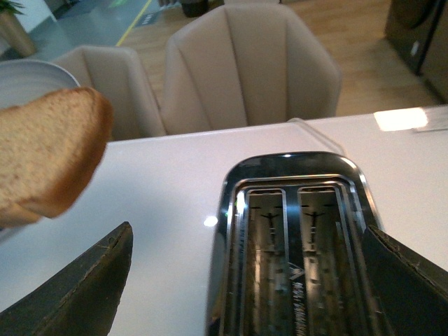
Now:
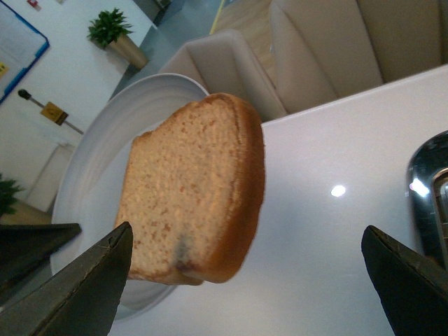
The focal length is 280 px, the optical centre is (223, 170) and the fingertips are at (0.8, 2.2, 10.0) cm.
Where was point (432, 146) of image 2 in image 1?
[241, 165]
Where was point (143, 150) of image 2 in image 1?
[7, 120]
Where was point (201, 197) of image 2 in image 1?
[52, 154]
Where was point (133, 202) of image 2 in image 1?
out of view
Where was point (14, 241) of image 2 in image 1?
out of view
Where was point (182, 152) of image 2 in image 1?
[45, 123]
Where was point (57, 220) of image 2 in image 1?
out of view
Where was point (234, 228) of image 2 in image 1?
[73, 174]
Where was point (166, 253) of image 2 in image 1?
[10, 194]
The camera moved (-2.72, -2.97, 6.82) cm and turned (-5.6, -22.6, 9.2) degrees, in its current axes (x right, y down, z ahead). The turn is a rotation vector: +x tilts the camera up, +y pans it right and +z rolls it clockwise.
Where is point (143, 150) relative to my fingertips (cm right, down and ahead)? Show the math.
In image 1: (7, 120)
Lens distortion: small
Corrected for the turn = (7, 120) rotated by (5.6, 22.6, -9.2) degrees = (140, 125)
Parallax in y = 125 - 150 = -25 px
Pixels from centre = 125 - 170 = -45 px
Depth = (focal length × move down - pixels from centre × move ahead) / parallax = (280 × (-2.97) - (-45) × 6.82) / (-25) = (-831.6 - (-306.9)) / (-25) = -524.7 / (-25) = 21.0 cm
Right of the camera = (x - centre x) × depth / focal length = (143 - 223) × 21.0 / 280 = -6.0 cm
Down from the camera = (y - centre y) × depth / focal length = (150 - 170) × 21.0 / 280 = -1.5 cm
From the fingertips = (right, down, depth) - fingertips = (-6.0, -1.5, 21.0) - (0.8, 2.2, 10.0) = (-6.8, -3.7, 11.0) cm
Would the fingertips close on that exact spot? no
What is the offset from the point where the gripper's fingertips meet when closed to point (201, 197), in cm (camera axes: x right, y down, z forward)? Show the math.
In image 1: (52, 154)
Lens distortion: small
Corrected for the turn = (52, 154) rotated by (5.6, 22.6, -9.2) degrees = (176, 146)
Parallax in y = 146 - 197 = -51 px
Pixels from centre = 146 - 170 = -24 px
Depth = (focal length × move down - pixels from centre × move ahead) / parallax = (280 × (-2.97) - (-24) × 6.82) / (-51) = (-831.6 - (-163.68)) / (-51) = -667.92 / (-51) = 13.1 cm
Right of the camera = (x - centre x) × depth / focal length = (201 - 223) × 13.1 / 280 = -1.0 cm
Down from the camera = (y - centre y) × depth / focal length = (197 - 170) × 13.1 / 280 = 1.3 cm
From the fingertips = (right, down, depth) - fingertips = (-1.0, 1.3, 13.1) - (0.8, 2.2, 10.0) = (-1.8, -0.9, 3.1) cm
Would the fingertips close on that exact spot? no
